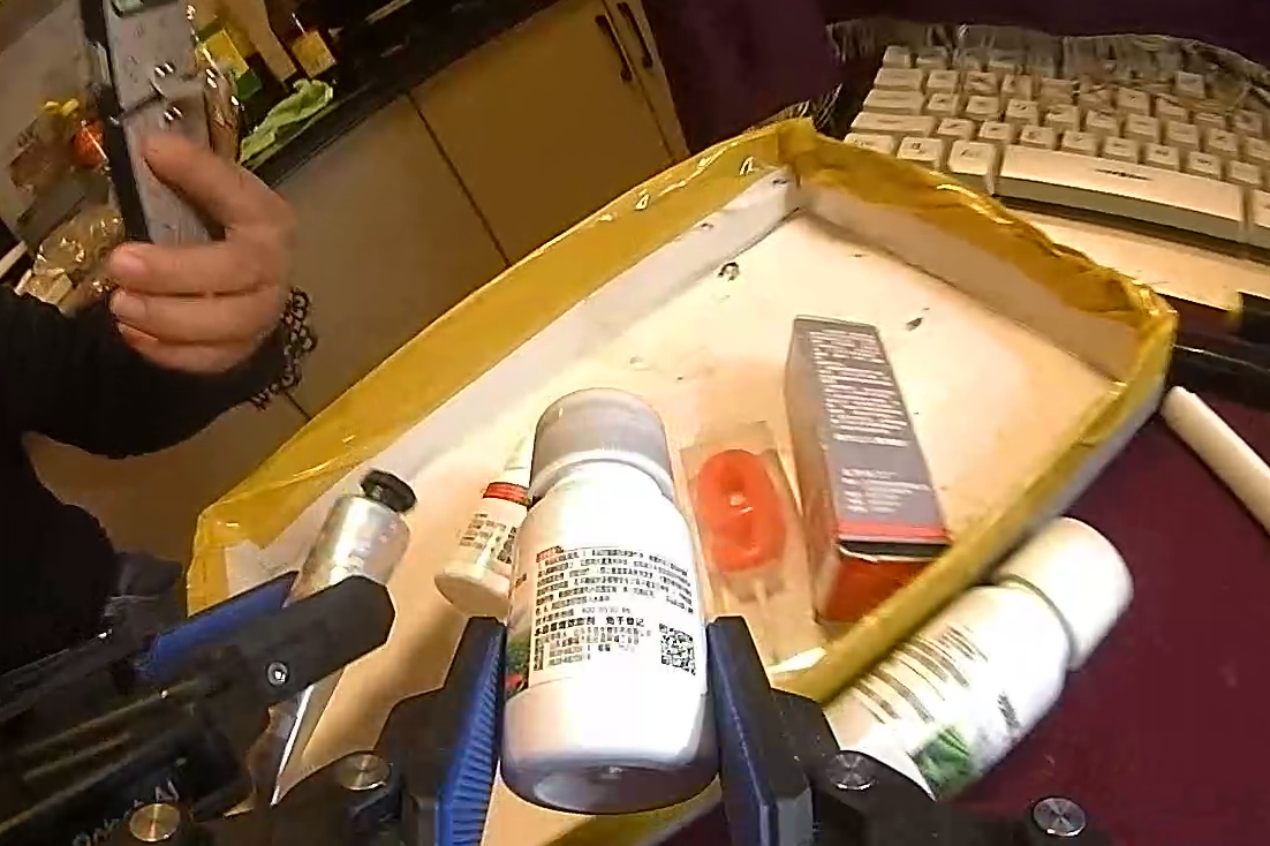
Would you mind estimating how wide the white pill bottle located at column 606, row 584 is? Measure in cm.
approximately 3.1 cm
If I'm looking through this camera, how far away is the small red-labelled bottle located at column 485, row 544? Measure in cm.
approximately 19.5 cm
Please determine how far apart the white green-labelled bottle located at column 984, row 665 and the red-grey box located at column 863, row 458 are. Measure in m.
approximately 0.058 m
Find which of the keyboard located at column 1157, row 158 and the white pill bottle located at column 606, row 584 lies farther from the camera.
the keyboard
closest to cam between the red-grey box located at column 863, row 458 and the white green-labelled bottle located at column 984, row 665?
the white green-labelled bottle
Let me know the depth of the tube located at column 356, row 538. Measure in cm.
approximately 17.0 cm
